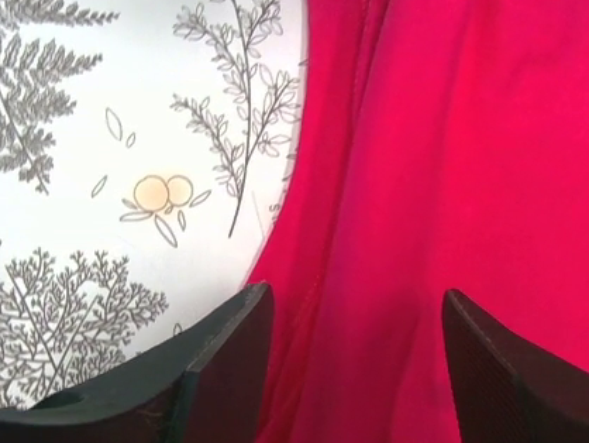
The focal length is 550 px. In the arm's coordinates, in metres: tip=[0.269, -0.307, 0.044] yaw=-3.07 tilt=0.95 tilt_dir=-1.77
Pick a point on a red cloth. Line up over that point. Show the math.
Red cloth: at (546, 136)
Where the gripper would land: (345, 297)
Offset right in the picture ≈ 0.069 m
Offset up in the picture ≈ 0.050 m
Picture right, in the arm's axes = (cos(yaw), sin(yaw)) = (cos(-3.07), sin(-3.07)) = (-0.997, -0.072)
Picture up, in the arm's axes = (-sin(yaw), cos(yaw)) = (0.072, -0.997)
Move = offset right × picture right + offset up × picture up = 0.069 × (-0.997, -0.072) + 0.050 × (0.072, -0.997) = (-0.065, -0.055) m
New position = tip + move = (0.269, -0.307) + (-0.065, -0.055) = (0.204, -0.362) m
Length of the move = √((-0.065)² + (-0.055)²) = 0.085 m
Lined up to begin with (within 0.02 m)? 0.085 ≥ 0.02, so no
